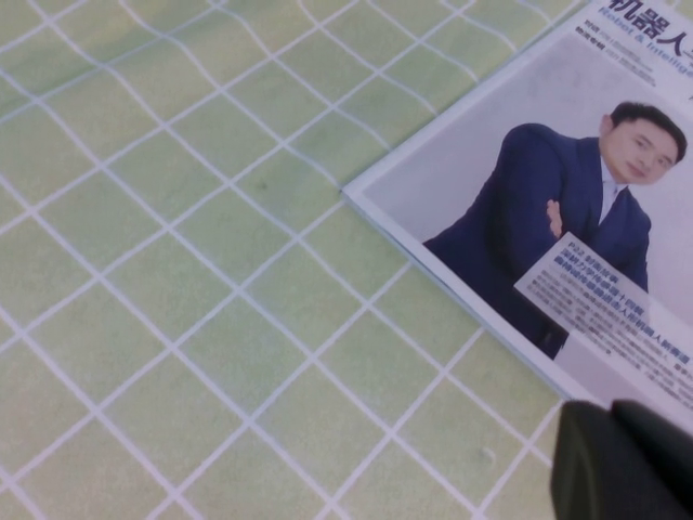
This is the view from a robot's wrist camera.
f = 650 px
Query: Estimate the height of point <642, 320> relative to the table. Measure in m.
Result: 0.000
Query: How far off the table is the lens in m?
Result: 0.280
